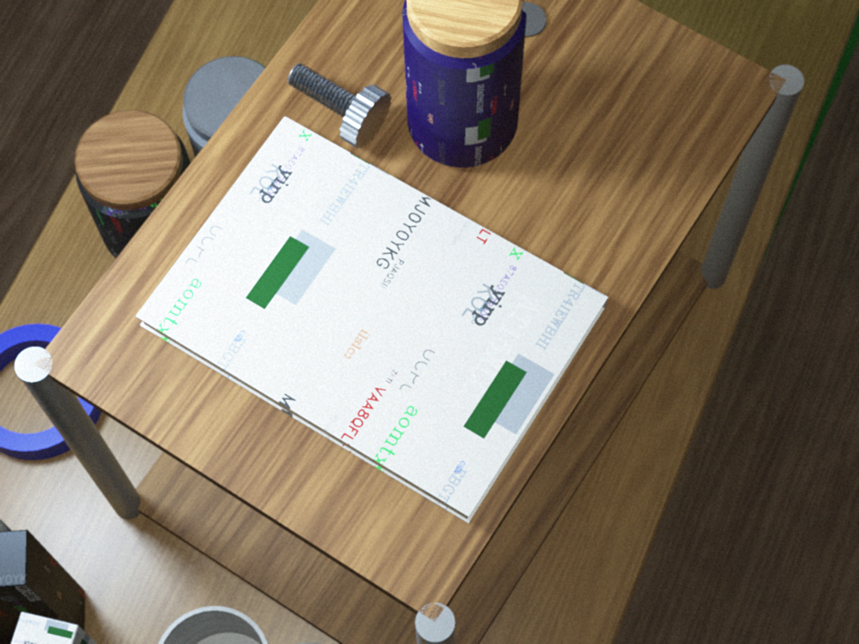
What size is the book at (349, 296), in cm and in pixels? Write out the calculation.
Physical size ~ 22.7 cm
Edge pixels: (212, 213), (539, 411)
Size in the image = sqrt((539 - 212)**2 + (411 - 213)**2) = 382 px
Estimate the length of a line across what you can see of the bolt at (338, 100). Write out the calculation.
Physical size ~ 6.4 cm
Edge pixels: (290, 71), (380, 125)
Size in the image = sqrt((380 - 290)**2 + (125 - 71)**2) = 105 px
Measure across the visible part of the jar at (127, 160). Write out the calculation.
Physical size ~ 8.6 cm
Edge pixels: (89, 209), (160, 118)
Size in the image = sqrt((160 - 89)**2 + (209 - 118)**2) = 115 px
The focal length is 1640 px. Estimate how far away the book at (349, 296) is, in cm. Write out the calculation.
Depth = focal length * physical size / size in the image = 1640 * 22.7 / 382 = 97.5 cm
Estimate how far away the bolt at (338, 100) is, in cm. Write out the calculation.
Depth = focal length * physical size / size in the image = 1640 * 6.4 / 105 = 100.0 cm
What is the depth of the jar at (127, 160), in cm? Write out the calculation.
Depth = focal length * physical size / size in the image = 1640 * 8.6 / 115 = 122.6 cm
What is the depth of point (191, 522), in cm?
122.1
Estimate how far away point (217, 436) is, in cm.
93.6
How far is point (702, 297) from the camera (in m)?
1.298
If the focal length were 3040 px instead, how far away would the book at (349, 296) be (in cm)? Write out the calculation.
Depth = focal length * physical size / size in the image = 3040 * 22.7 / 382 = 180.6 cm
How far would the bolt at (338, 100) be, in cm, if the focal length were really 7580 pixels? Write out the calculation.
Depth = focal length * physical size / size in the image = 7580 * 6.4 / 105 = 462.0 cm
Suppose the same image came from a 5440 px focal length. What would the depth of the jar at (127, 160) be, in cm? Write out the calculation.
Depth = focal length * physical size / size in the image = 5440 * 8.6 / 115 = 406.8 cm
